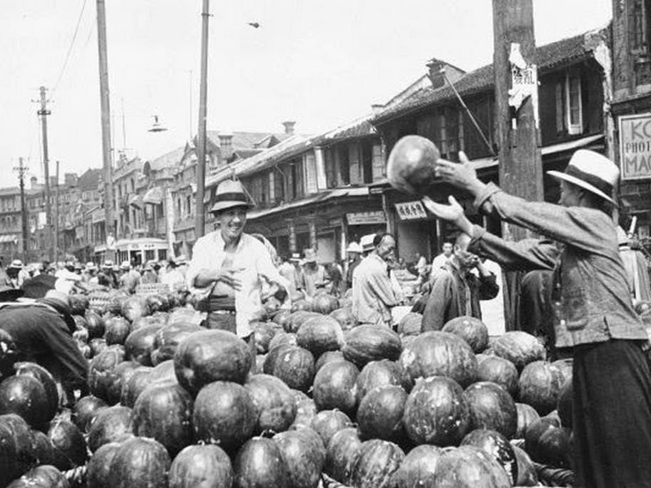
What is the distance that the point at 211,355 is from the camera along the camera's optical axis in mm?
5770

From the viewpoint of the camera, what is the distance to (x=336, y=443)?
6320mm

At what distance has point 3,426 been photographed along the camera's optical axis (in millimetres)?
5335

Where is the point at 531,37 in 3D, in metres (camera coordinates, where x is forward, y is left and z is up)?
(7.08, -1.85, 1.85)

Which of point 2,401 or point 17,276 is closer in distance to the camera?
point 2,401

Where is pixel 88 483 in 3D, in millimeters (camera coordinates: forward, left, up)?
(5884, 1750, -1771)

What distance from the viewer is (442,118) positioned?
1260 inches

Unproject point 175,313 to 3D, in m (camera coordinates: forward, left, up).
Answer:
(11.65, 2.20, -1.02)

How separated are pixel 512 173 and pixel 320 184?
34.4m

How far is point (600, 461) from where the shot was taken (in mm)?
4230

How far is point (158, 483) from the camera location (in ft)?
17.7

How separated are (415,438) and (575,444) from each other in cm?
166

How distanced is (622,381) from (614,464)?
1.44 feet

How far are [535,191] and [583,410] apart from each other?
310 cm

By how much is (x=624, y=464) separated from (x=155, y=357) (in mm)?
4539

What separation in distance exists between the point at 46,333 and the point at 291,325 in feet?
13.1

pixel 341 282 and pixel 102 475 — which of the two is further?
pixel 341 282

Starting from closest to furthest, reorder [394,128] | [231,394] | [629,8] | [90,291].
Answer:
[231,394], [90,291], [629,8], [394,128]

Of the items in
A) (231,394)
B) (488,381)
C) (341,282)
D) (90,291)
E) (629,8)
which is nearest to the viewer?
(231,394)

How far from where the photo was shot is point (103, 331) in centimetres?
1298

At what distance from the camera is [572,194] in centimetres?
436

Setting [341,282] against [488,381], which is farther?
[341,282]

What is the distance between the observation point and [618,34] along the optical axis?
23.0 m
